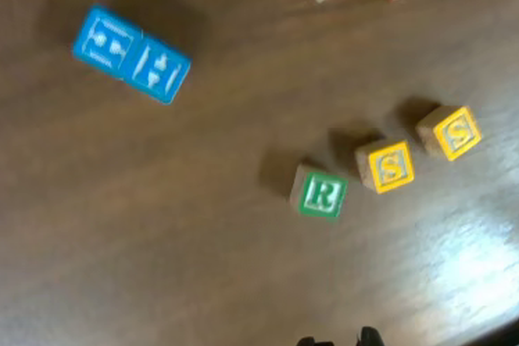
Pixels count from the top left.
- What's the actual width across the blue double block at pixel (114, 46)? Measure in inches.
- 1.2 in
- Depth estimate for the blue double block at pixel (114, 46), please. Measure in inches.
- 10.2 in
